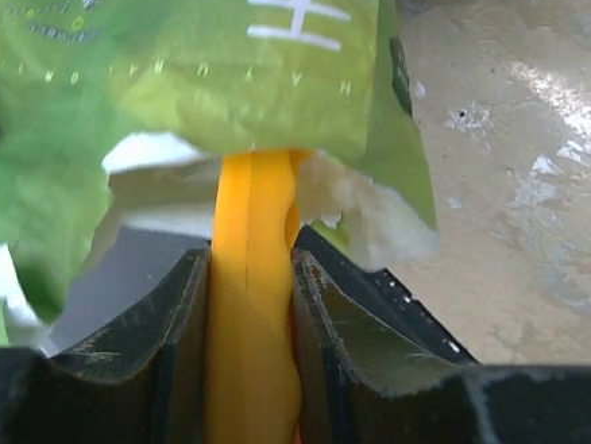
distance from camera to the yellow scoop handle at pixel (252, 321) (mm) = 115
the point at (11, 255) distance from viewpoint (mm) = 156
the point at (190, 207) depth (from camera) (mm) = 175
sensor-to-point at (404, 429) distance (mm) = 46
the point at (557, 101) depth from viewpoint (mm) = 269
